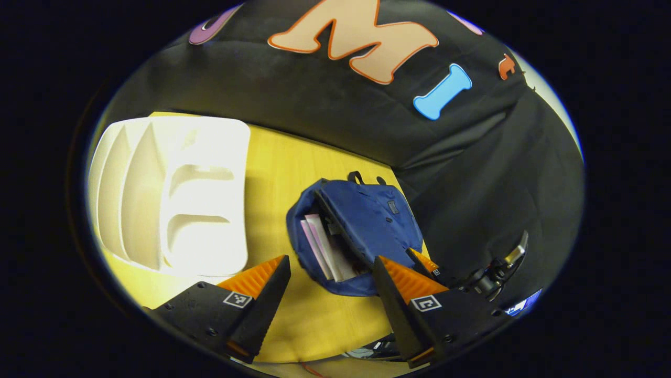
Need depth of the spot at pixel (272,166) from the camera. (in mm) Answer in JSON.
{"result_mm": 427}
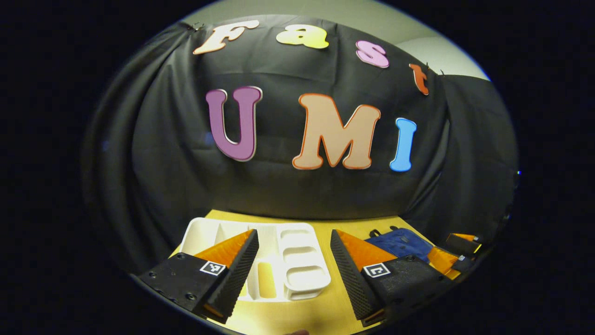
Need depth of the spot at pixel (381,213) from the camera. (in mm) Answer in JSON.
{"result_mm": 667}
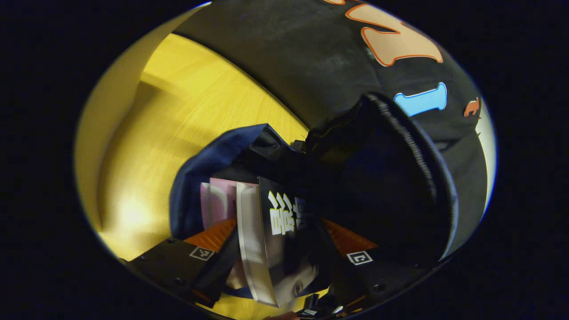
Need depth of the spot at pixel (366,81) from the camera. (in mm) Answer in JSON.
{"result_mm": 260}
